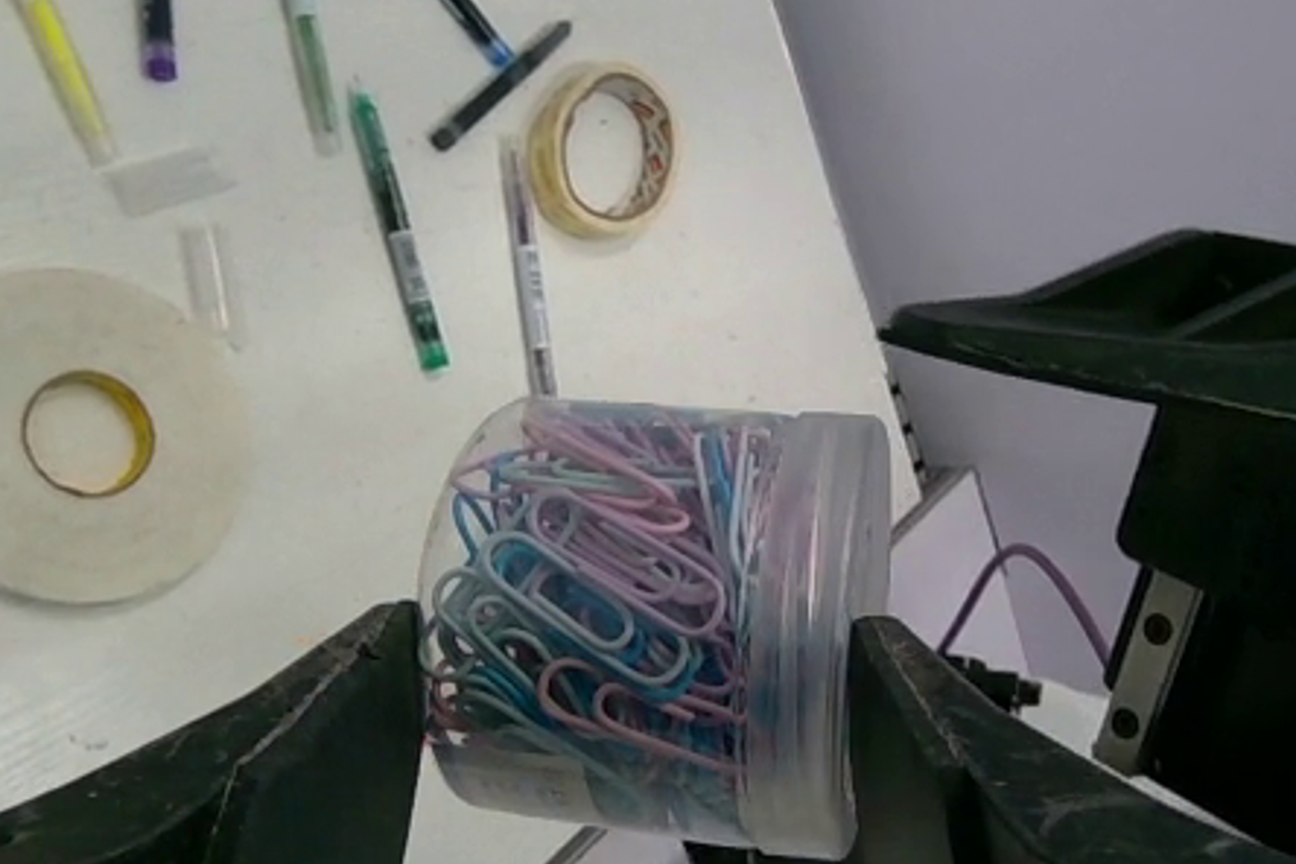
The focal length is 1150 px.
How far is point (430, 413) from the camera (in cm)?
49.0
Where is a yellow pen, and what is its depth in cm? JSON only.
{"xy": [42, 7], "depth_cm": 37.3}
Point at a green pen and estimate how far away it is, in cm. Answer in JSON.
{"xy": [366, 124], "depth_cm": 47.3}
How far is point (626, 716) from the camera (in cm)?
13.5
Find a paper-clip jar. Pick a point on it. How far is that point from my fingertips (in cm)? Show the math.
Where the fingertips would meet: at (637, 636), depth ≈ 14.9 cm
Paper-clip jar: at (646, 576), depth ≈ 13.3 cm
Forward = object depth − fingertip depth = 13.3 − 14.9 = -1.6 cm
Right of the fingertips ≈ 0.2 cm
Down from the fingertips ≈ -0.9 cm
Distance = √(forward² + right² + down²) = √((-1.6)² + 0.2² + (-0.9)²) = 1.8 cm
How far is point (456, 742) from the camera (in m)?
0.14
